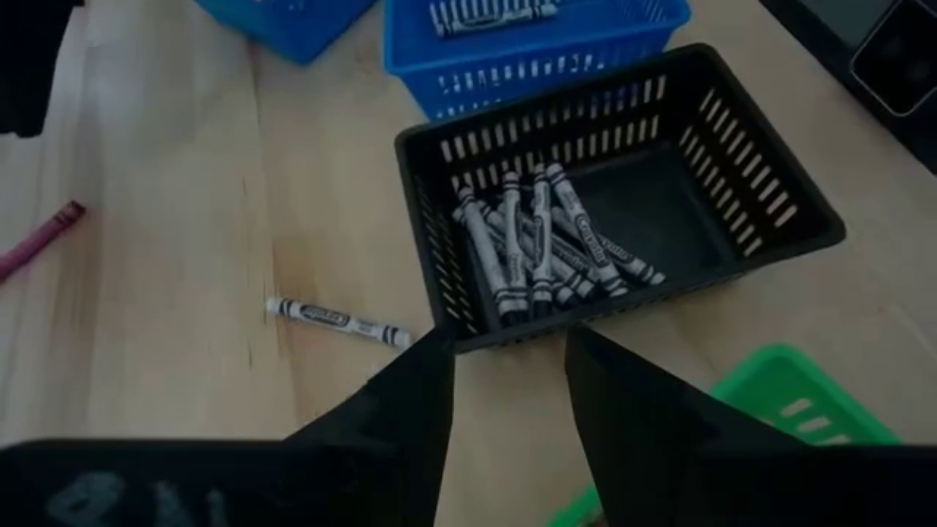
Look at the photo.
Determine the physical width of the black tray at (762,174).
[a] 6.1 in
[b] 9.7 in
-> [a]
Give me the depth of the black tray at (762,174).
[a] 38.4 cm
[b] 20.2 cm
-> [b]
